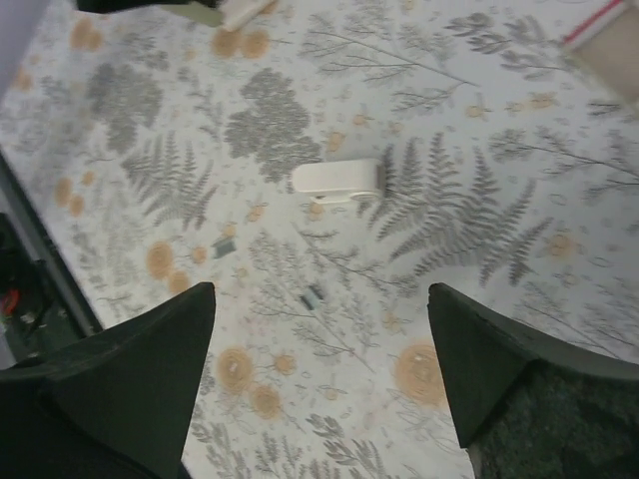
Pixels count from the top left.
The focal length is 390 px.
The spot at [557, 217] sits 0.245 m from the camera.
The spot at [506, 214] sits 0.259 m from the camera.
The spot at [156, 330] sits 0.098 m from the camera.
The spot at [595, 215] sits 0.236 m from the camera.
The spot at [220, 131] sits 0.389 m from the camera.
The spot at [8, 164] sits 0.592 m from the camera.
